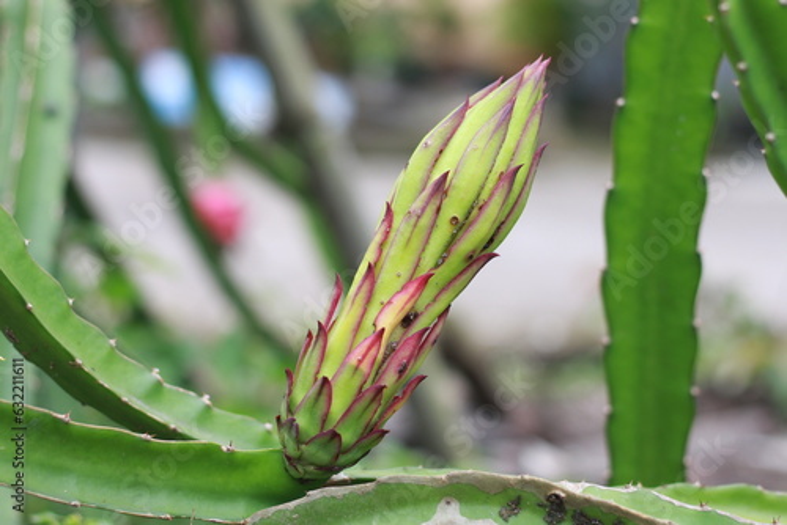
Question: How long is it, the pointed bract scale @ (x=469, y=183), in cm? Round it. Write numbers in words.
Answer: Eight centimetres

